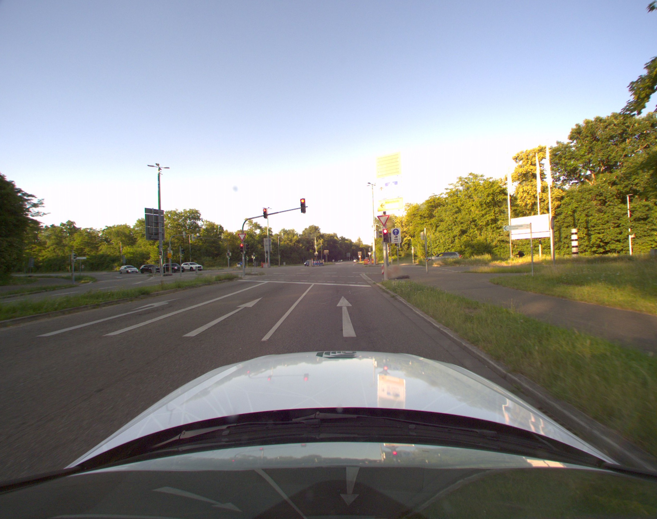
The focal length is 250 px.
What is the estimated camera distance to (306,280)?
1638 cm

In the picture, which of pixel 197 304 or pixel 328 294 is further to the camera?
pixel 328 294

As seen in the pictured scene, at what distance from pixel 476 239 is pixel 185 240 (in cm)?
8041

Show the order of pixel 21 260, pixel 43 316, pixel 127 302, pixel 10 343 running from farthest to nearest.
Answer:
pixel 21 260, pixel 127 302, pixel 43 316, pixel 10 343

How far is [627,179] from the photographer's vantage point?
30.8ft

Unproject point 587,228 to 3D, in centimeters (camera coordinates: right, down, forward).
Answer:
(3733, -426, 3600)

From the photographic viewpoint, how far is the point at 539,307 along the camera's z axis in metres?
6.27

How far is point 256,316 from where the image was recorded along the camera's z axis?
21.5 feet

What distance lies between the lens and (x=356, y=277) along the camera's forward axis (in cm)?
1802

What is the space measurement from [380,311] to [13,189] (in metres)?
46.5

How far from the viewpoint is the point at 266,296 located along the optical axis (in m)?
9.91

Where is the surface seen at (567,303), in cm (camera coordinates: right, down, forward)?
(606, 117, 636)

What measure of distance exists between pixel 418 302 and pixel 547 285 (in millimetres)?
5443

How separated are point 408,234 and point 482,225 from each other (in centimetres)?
2289

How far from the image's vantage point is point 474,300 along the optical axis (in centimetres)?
708

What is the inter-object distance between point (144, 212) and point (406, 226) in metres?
63.3

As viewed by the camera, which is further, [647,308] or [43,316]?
[43,316]

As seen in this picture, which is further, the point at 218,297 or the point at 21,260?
the point at 21,260

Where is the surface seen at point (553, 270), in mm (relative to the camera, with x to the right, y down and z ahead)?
(9925, 556, 11070)

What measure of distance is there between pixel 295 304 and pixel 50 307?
6.90m

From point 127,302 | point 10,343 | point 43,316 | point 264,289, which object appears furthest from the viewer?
point 264,289

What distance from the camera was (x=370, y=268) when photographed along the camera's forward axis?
90.5 ft

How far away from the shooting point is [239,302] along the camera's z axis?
8.68 metres
